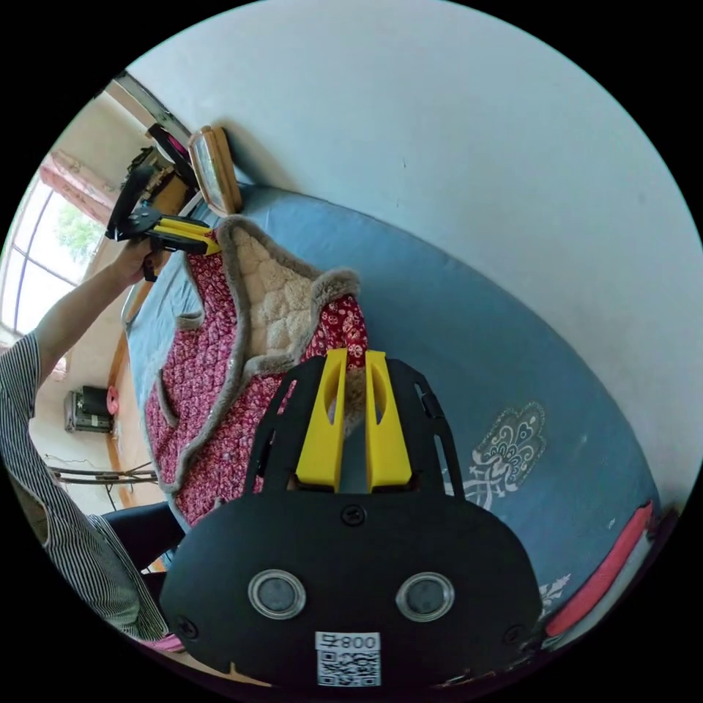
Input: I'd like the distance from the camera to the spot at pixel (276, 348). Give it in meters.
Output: 0.333 m
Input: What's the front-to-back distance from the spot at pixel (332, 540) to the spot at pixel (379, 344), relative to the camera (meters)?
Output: 0.264 m
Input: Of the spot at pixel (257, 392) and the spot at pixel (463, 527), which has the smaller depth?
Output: the spot at pixel (463, 527)
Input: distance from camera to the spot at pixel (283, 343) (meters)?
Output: 0.329 m
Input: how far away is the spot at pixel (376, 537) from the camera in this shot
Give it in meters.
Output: 0.040 m
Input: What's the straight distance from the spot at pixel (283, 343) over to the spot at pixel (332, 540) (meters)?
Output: 0.318 m
